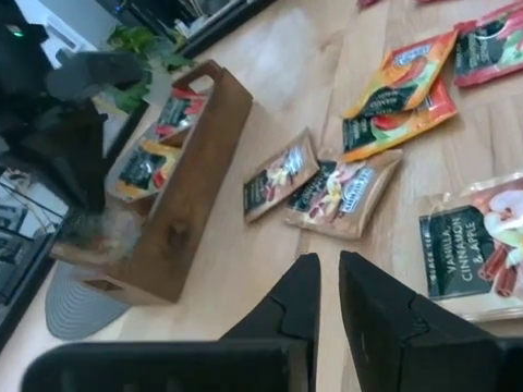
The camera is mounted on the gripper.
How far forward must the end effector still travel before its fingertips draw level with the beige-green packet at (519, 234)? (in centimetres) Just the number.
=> 2.9
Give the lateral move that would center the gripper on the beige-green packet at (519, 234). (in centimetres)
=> 7.9 to the right
